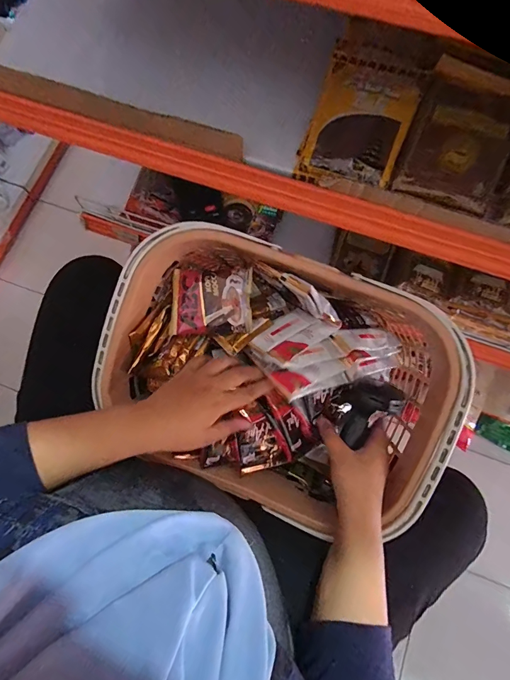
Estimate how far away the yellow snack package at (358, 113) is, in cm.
35.6
